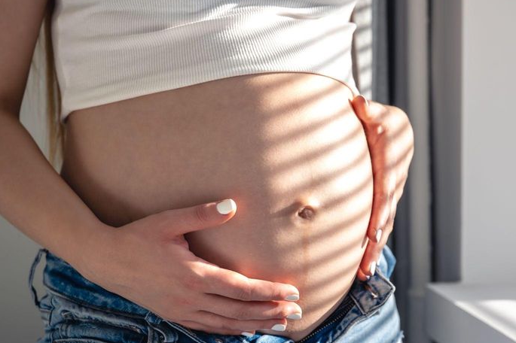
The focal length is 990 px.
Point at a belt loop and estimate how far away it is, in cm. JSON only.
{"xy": [32, 272], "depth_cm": 93.4}
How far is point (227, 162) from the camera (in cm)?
81.4
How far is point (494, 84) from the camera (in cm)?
118.1
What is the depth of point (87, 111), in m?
0.853
